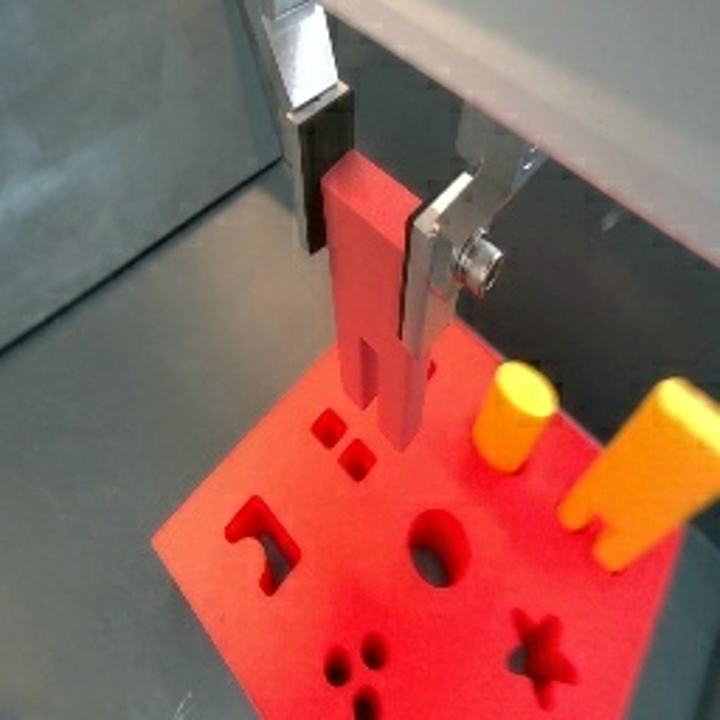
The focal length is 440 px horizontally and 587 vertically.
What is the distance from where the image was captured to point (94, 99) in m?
0.389

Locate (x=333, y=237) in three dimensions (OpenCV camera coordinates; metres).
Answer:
(-0.006, -0.031, 0.149)

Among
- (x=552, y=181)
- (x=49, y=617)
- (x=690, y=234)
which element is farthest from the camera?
(x=552, y=181)

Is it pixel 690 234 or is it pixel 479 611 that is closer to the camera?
pixel 690 234

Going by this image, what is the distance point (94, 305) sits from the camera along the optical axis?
38.5 centimetres

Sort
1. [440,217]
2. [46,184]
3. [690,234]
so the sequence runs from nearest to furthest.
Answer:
[690,234], [440,217], [46,184]

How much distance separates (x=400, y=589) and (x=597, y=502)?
116 mm

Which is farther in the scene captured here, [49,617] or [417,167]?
[417,167]

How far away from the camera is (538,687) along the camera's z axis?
9.64 inches

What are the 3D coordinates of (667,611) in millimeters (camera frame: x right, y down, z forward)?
(216, 129, 297)

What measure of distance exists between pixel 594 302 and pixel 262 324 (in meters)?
0.266

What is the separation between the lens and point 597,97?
0.064 metres

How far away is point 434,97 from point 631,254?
0.172 meters

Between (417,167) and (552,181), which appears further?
(417,167)

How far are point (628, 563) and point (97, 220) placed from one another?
17.87 inches

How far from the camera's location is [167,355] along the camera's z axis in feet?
1.200

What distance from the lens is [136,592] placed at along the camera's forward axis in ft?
0.926

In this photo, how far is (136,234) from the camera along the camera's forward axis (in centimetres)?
40.8

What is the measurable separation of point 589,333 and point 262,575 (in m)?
0.268

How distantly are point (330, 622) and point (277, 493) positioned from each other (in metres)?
0.065

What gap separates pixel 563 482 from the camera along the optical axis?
281 mm

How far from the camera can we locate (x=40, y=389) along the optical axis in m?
0.344

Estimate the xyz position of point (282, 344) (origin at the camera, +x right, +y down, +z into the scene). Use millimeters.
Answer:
(-60, -10, 378)
